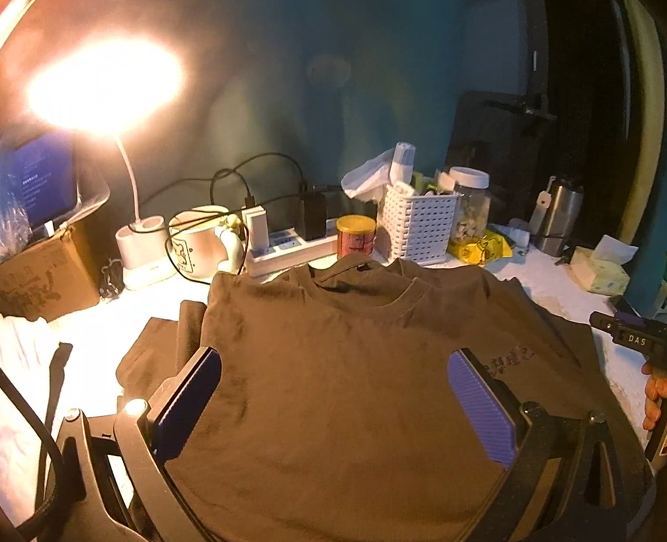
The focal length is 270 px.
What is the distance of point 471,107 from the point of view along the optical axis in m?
0.461

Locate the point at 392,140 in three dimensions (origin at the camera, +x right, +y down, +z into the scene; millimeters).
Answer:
(89, -197, 366)

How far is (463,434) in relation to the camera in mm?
178

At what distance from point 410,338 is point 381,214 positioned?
21.0 cm

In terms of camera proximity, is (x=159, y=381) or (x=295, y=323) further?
(x=295, y=323)

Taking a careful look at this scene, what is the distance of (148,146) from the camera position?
0.294m

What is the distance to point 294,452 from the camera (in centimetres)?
17.3

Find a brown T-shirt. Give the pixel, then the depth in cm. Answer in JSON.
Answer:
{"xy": [338, 377], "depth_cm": 23.5}

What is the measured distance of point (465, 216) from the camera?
36.7 cm

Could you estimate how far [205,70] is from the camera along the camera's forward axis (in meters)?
0.242

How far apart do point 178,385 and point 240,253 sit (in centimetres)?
27.5

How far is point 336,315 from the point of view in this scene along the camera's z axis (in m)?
0.303

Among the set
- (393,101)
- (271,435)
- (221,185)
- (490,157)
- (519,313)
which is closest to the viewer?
(271,435)

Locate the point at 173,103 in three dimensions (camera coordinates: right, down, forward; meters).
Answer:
(-0.216, -0.225, 0.261)

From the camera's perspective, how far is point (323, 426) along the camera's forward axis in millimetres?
193

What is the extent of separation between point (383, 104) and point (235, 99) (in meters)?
0.204

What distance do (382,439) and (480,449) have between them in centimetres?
8.7

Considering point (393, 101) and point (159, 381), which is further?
point (393, 101)
